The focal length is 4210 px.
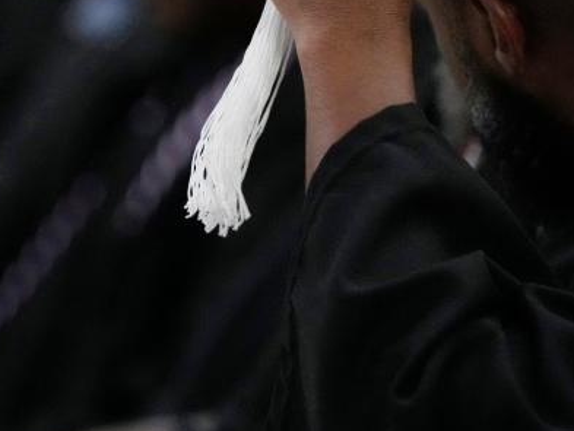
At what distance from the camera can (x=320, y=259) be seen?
2.67 m

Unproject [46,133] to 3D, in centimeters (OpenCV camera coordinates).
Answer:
(-42, -14, 731)

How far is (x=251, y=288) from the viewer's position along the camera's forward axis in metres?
5.13

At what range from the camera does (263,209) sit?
522cm

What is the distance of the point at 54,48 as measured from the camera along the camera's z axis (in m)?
8.38

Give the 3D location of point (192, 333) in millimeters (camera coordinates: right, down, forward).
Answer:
(-124, 154, 5482)

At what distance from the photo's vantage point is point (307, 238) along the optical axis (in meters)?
2.71

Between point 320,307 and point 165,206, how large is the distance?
337 cm

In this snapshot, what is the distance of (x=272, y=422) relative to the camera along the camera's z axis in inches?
111

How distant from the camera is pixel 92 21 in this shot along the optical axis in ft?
25.6

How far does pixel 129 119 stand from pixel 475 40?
3.91 meters

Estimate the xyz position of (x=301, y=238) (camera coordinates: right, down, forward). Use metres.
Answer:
(0.01, 0.02, 2.74)

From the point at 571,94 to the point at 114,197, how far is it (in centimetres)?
355

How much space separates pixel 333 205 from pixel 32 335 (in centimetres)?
391

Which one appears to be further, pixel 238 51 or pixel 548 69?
pixel 238 51

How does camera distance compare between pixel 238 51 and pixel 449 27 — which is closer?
pixel 449 27

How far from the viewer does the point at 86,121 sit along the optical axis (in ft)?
22.8

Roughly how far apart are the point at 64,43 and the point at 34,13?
2.60 ft

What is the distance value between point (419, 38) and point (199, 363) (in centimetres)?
164

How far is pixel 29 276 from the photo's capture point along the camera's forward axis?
6860 millimetres

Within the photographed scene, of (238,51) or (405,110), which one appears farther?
(238,51)
